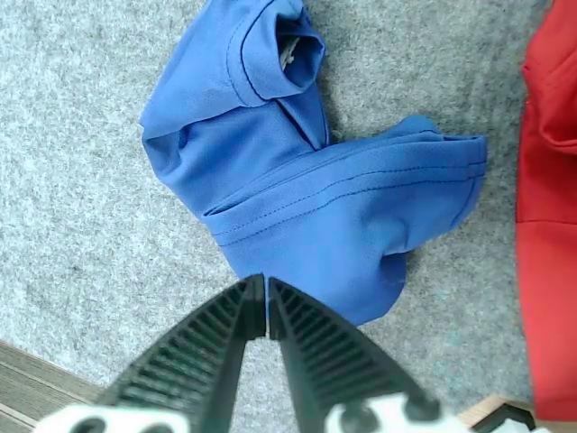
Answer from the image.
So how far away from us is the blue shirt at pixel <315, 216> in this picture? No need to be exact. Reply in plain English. The camera is 19 cm from the blue shirt at pixel <315, 216>.
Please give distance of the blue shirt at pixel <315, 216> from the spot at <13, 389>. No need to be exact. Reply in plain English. Straight line: 154 cm.
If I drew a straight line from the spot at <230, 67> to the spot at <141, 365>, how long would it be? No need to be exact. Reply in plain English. It comes to 13 cm.
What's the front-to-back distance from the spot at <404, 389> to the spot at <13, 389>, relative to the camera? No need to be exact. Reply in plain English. My estimate is 123 cm.
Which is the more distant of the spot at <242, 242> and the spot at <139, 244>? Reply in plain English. The spot at <139, 244> is more distant.
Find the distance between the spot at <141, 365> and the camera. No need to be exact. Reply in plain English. Roughly 9 cm from the viewpoint.
